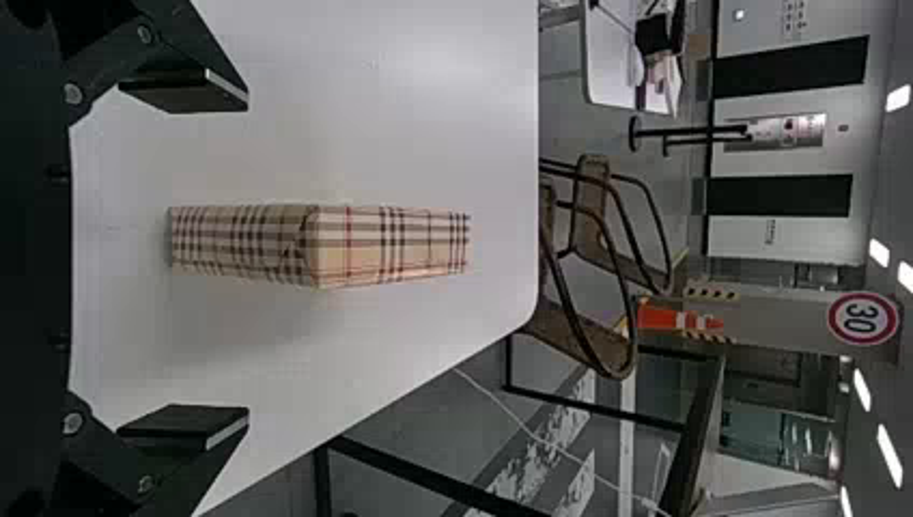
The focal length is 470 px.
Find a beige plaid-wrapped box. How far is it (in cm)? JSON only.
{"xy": [321, 246], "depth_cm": 16.3}
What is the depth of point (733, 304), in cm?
698.6
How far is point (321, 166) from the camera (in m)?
0.287
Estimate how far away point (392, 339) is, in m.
0.357
